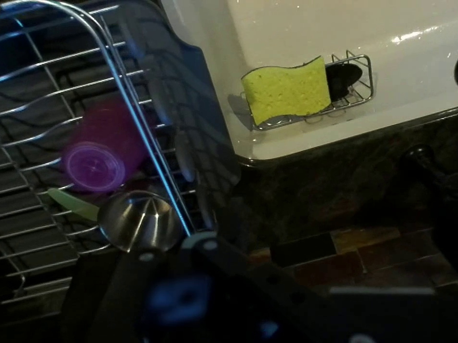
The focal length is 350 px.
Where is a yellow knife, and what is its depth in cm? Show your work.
Position in the image: (74, 204)
Edges: (47, 190), (97, 215)
Span in pixels = √((97 - 47)² + (215 - 190)²) = 56 px
Real span ≈ 6.1 cm
Depth = focal length · real span / span in pixels = 350 · 6.1 / 56 = 38.1 cm
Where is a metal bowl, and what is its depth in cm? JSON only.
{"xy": [139, 222], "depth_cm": 41.6}
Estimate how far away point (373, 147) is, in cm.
49.6
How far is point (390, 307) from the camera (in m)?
0.091
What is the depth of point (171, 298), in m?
0.108
